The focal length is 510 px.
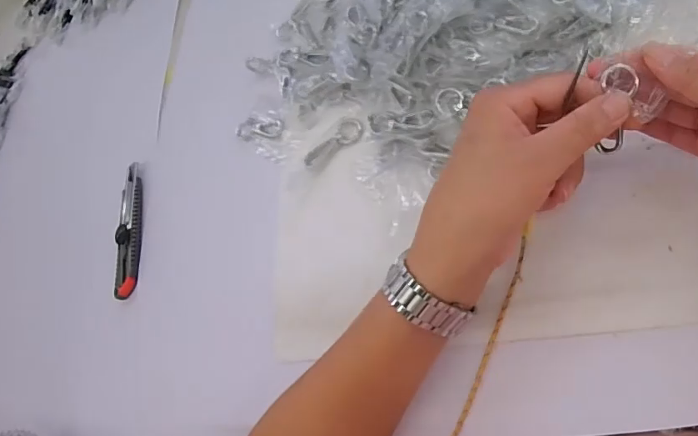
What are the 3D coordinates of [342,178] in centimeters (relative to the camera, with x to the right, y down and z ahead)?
(-0.6, -3.3, 43.5)

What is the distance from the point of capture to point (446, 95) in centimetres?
38.4

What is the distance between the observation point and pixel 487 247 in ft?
0.888

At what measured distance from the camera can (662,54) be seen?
0.806 feet

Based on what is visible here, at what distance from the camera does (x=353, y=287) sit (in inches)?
15.66

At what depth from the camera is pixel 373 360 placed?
29.8 cm

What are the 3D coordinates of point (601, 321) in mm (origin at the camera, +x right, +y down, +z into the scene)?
(168, 68, 307)

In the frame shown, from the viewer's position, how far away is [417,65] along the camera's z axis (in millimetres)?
397

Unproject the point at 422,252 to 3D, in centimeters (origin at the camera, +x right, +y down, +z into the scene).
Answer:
(4.1, 1.9, 28.3)

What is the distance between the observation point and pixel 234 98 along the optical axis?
534 millimetres

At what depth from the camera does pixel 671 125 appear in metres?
0.294

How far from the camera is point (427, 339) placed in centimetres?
30.0

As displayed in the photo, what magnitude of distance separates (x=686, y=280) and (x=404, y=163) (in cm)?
22.4
